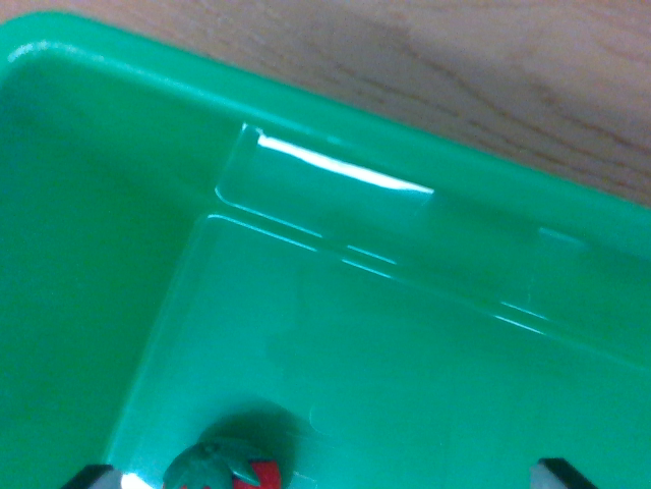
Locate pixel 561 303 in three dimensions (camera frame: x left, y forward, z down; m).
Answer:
(-0.082, 0.221, 0.018)

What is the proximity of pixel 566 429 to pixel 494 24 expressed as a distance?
175mm

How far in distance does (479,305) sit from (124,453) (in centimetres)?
16.6

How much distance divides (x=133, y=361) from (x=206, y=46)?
14.2 centimetres

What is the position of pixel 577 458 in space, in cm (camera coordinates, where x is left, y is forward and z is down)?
(-10.3, 26.0, 8.6)

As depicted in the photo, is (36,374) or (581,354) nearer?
(36,374)

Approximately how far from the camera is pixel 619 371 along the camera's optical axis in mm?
260

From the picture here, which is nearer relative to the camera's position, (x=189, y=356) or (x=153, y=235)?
(x=153, y=235)

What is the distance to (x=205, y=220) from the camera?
0.896ft

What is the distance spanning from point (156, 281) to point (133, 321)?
0.73 inches

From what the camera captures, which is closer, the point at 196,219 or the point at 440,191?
the point at 440,191

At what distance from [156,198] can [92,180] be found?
0.133 ft

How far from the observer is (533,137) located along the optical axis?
10.65 inches

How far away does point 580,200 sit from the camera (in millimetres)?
140

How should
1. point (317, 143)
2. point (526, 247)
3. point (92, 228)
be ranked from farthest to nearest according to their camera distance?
1. point (92, 228)
2. point (526, 247)
3. point (317, 143)

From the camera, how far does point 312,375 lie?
0.268 metres

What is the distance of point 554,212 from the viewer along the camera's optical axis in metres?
0.141

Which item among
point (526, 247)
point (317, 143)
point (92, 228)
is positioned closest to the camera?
point (317, 143)

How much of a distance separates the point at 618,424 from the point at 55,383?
0.221 metres

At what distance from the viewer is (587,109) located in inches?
10.60

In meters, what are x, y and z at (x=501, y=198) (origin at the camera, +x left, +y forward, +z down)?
(-0.039, 0.142, -0.012)

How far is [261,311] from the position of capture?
27.0 centimetres

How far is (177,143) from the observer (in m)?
0.194
